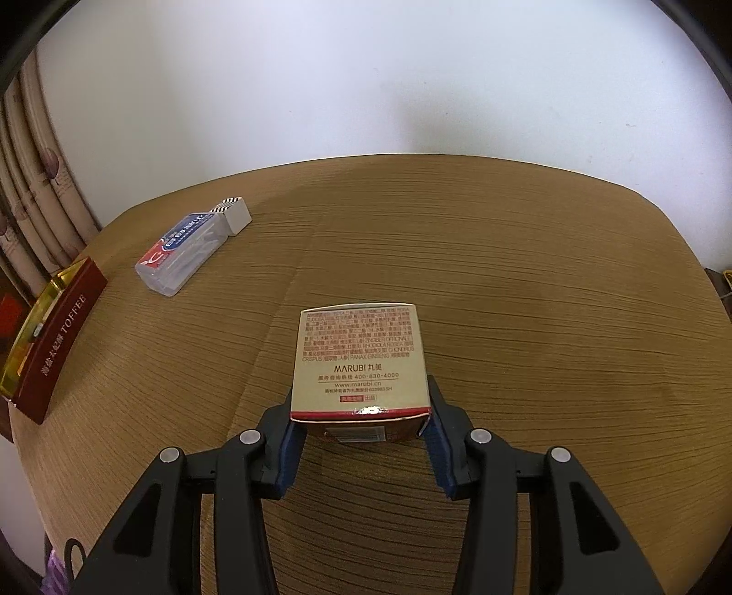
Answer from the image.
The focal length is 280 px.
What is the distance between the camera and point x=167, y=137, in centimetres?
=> 37.0 centimetres
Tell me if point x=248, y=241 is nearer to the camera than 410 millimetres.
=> yes
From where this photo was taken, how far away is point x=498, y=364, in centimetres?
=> 13.0 centimetres
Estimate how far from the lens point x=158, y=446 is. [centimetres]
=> 12.2 centimetres
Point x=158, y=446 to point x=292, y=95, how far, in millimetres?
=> 432 millimetres
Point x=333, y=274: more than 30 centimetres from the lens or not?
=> no
